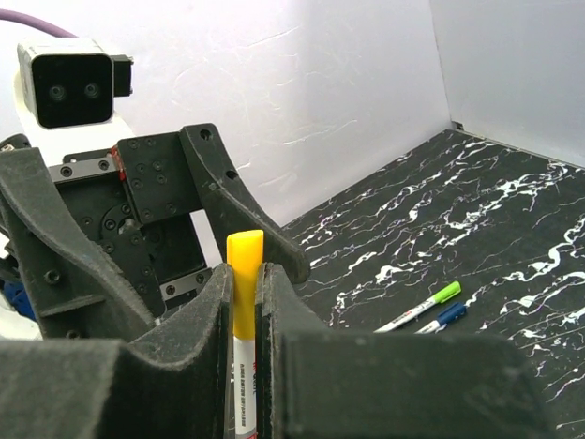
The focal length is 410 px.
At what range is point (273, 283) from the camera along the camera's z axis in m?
0.119

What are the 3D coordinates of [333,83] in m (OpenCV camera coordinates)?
(0.077, -0.258, 0.781)

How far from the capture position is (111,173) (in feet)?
0.723

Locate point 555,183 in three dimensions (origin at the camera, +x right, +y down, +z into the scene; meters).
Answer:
(0.406, -0.056, 0.644)

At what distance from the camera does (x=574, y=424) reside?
38.5cm

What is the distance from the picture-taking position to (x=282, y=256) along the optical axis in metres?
0.191

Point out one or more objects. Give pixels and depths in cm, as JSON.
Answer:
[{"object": "worktop", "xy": [531, 240], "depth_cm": 57.4}, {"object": "green-ended pen", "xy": [423, 307], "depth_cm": 54.0}]

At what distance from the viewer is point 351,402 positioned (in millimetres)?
31

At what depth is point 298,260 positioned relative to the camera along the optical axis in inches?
7.41

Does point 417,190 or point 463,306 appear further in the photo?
point 417,190

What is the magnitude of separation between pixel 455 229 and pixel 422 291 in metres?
0.133

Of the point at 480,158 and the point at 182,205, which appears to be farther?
the point at 480,158

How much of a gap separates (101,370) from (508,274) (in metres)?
0.592

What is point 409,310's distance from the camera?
0.551m

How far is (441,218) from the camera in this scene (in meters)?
0.677

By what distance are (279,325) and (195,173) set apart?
0.169 meters

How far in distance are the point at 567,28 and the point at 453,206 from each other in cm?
29.4

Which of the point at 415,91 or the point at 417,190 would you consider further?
the point at 415,91
